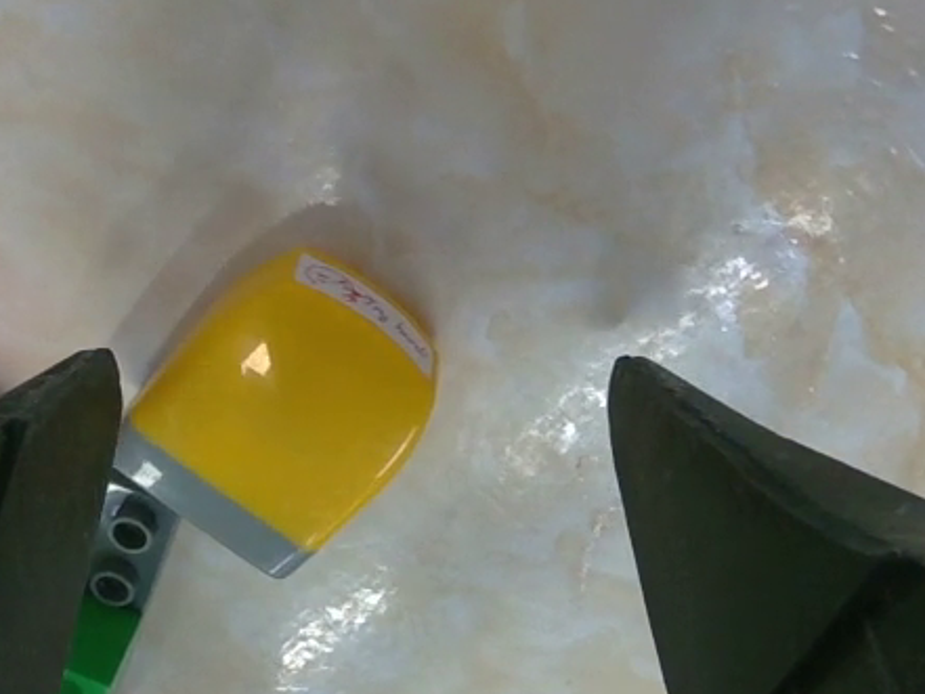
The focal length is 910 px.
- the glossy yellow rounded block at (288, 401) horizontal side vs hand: left
